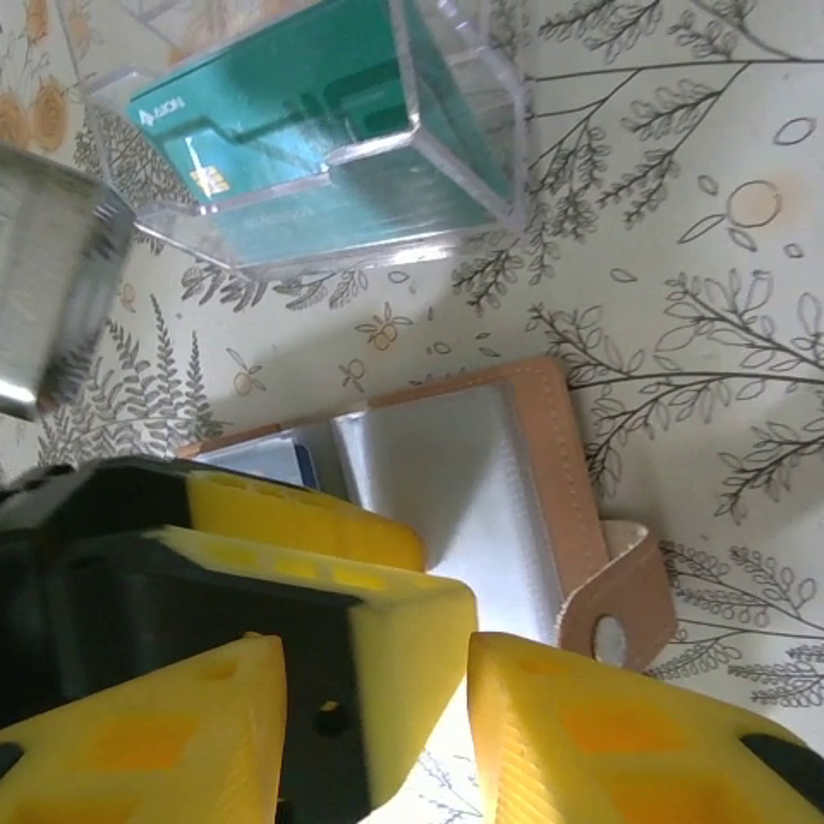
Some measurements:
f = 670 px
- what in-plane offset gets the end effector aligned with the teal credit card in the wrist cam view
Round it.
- left by 0.03 m; up by 0.07 m
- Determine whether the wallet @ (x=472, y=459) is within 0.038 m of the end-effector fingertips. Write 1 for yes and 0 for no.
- 0
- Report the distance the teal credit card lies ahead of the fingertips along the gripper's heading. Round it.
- 0.10 m
